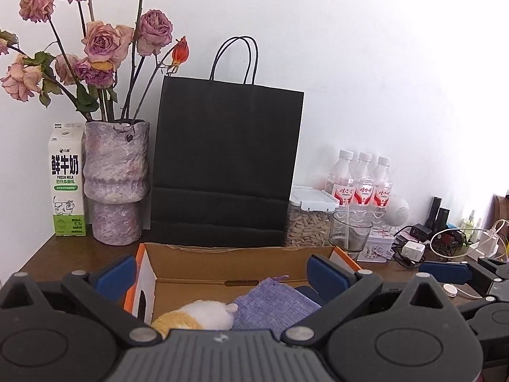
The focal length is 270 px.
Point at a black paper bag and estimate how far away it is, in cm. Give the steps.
Pixel: (227, 140)
Opposite edges: (156, 134), (296, 149)
Apparent size = √((296 - 156)² + (149 - 134)²) = 141 px
Actual size ≈ 24.7 cm
Distance = focal length × actual size / apparent size = 270 × 24.7 / 141 = 47.3 cm
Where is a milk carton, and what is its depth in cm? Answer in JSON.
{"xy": [67, 137], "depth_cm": 45.0}
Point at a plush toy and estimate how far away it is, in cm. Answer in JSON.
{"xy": [209, 315], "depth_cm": 28.6}
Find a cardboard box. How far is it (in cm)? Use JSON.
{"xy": [173, 276], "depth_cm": 40.7}
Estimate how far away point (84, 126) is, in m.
0.47
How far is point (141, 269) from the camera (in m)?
0.33
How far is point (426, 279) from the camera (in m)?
0.07
